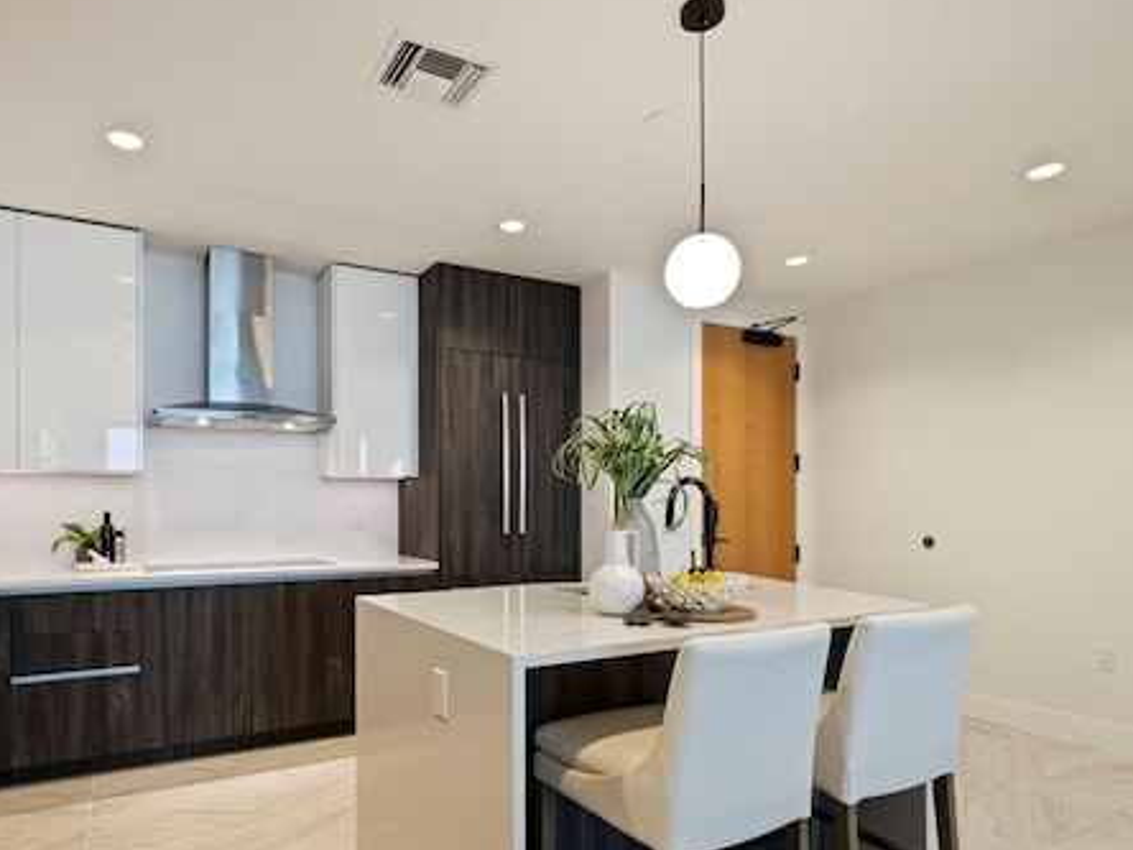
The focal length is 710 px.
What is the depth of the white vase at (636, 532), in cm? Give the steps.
Endpoints: (627, 500), (659, 573)
Physical size ≈ 22.7 cm
Apparent size = √((659 − 627)² + (573 − 500)²) = 80 px
Distance from the camera = focal length × physical size / apparent size = 710 × 22.7 / 80 = 201.5 cm
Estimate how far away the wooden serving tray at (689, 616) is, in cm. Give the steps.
Endpoints: (624, 616), (756, 615)
Physical size ≈ 33.1 cm
Apparent size = √((756 − 624)² + (616 − 615)²) = 132 px
Distance from the camera = focal length × physical size / apparent size = 710 × 33.1 / 132 = 178.0 cm
